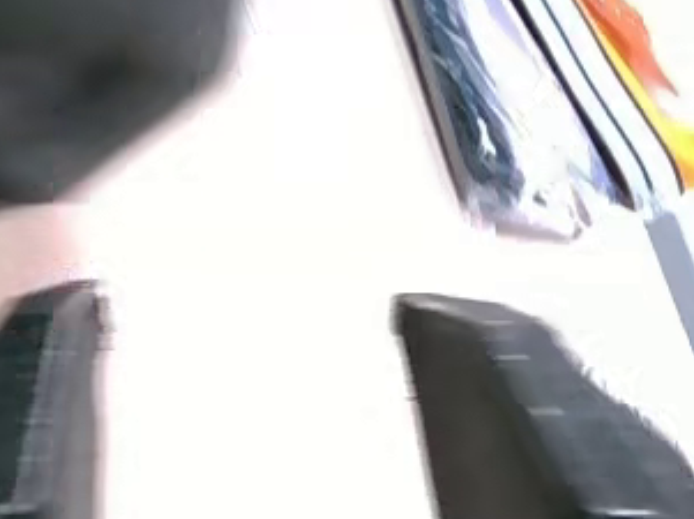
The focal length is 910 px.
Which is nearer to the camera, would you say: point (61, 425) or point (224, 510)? Point (61, 425)
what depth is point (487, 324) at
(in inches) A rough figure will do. 4 in
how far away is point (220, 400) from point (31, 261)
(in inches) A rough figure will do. 2 in
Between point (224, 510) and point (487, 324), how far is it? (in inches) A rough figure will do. 4 in
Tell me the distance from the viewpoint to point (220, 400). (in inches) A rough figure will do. 7 in
